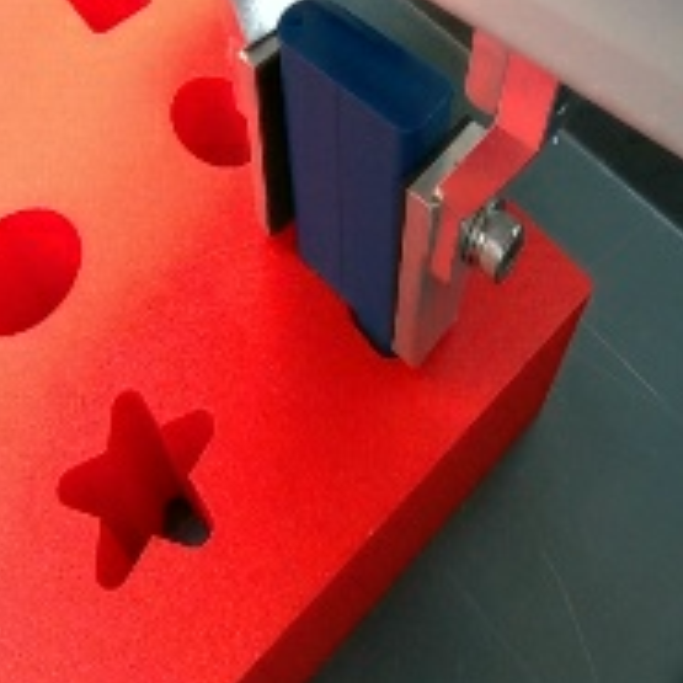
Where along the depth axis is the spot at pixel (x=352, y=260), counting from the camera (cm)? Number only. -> 13.6
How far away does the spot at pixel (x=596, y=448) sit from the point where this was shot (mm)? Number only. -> 189
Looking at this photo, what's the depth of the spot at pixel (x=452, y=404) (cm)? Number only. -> 14.1
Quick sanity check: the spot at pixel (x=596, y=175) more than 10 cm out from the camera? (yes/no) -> yes
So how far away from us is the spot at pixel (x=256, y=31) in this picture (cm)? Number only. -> 12.8
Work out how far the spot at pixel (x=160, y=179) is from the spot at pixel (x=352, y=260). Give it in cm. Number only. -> 7.2
